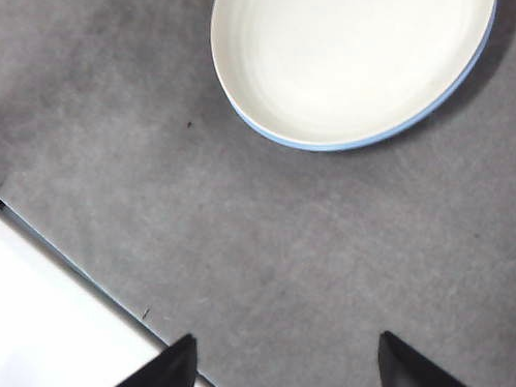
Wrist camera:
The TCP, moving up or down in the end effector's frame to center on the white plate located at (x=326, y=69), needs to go 62mm up.
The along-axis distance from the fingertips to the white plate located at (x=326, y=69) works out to 268mm.
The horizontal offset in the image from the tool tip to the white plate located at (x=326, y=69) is 30mm right.
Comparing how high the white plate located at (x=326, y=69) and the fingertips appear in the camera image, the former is higher.
